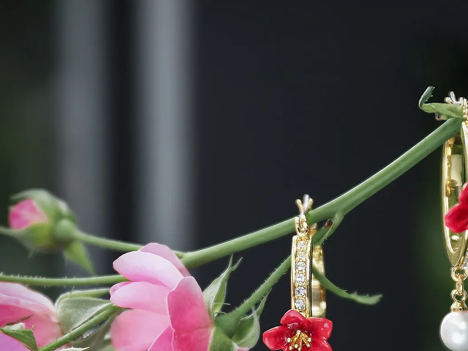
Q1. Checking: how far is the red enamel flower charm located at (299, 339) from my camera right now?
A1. About 0.174 meters

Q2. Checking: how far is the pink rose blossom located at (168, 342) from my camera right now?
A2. About 0.169 meters

